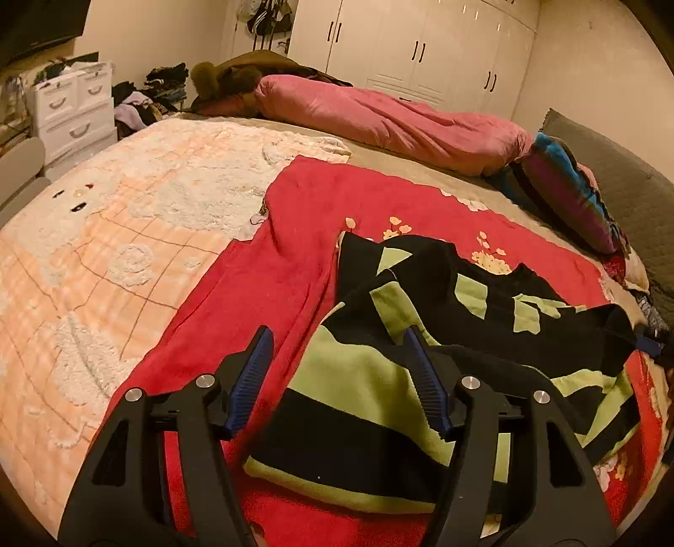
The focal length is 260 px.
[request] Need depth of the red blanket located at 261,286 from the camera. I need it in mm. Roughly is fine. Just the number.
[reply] 224
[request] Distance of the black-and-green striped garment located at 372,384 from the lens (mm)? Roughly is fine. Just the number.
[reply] 141
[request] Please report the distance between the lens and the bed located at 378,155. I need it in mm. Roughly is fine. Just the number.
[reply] 654
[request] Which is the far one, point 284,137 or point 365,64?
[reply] point 365,64
